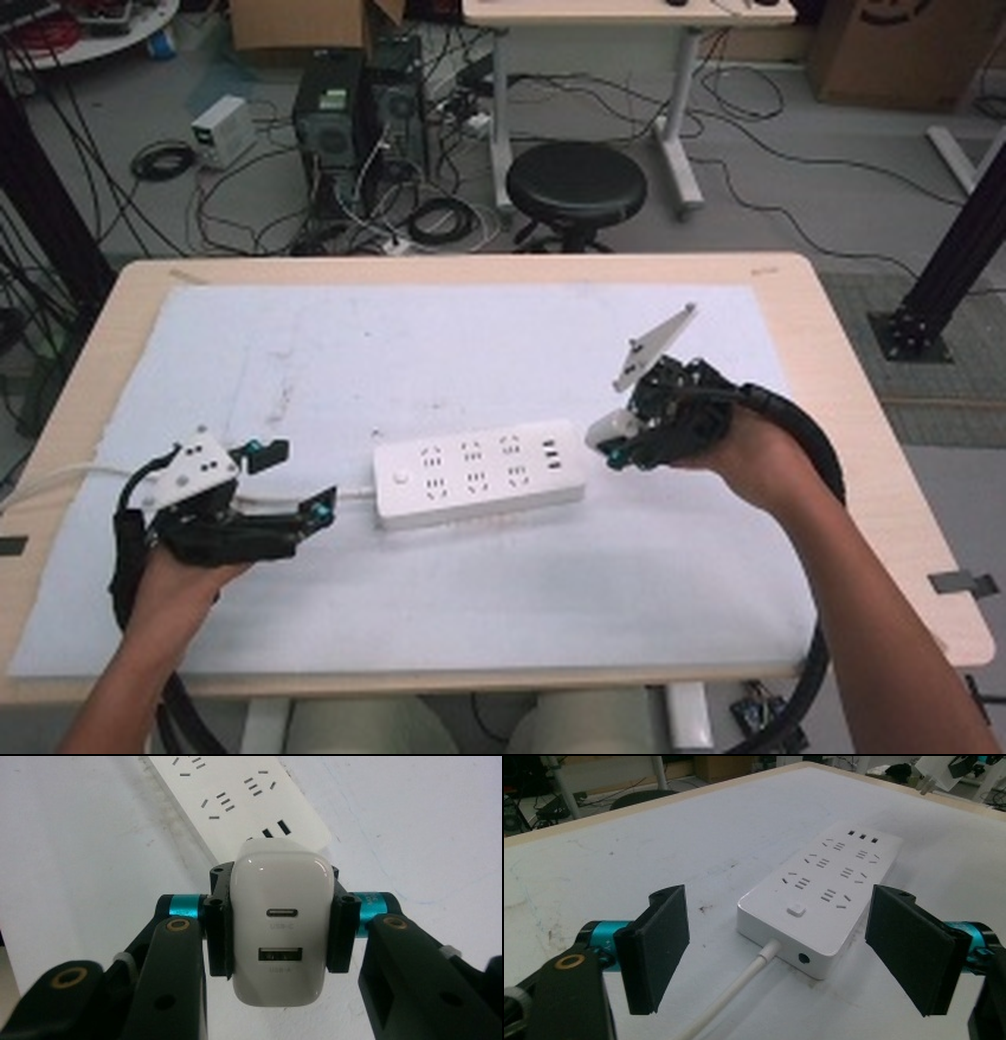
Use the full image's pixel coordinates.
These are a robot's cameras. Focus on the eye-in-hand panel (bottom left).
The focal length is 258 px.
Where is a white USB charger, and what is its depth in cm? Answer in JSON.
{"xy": [280, 927], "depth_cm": 8.9}
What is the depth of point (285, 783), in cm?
20.2
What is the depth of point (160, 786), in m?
0.22
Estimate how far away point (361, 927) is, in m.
0.09
